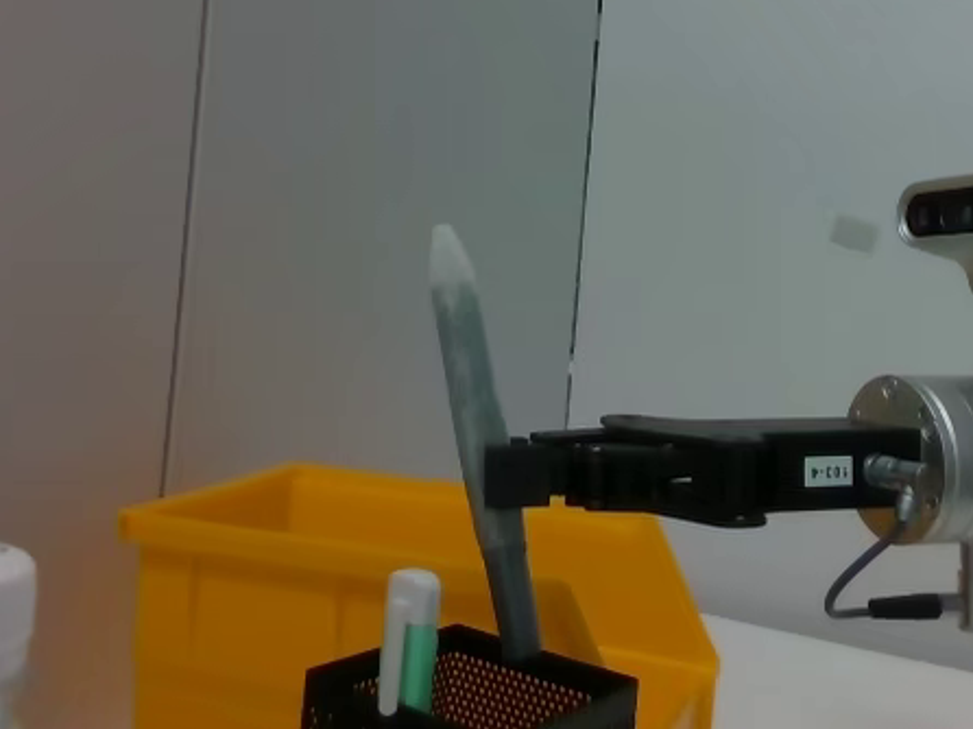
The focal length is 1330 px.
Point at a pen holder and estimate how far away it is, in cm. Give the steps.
Location: (550, 692)
Endpoints: (306, 677), (631, 677)
Size in pixels = 631 − 306 = 325 px
Physical size ≈ 9.8 cm
Distance = focal length × physical size / size in pixels = 1330 × 9.8 / 325 = 40.1 cm
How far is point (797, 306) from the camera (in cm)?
91.4
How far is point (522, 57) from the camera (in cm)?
88.9
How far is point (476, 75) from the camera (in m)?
0.839
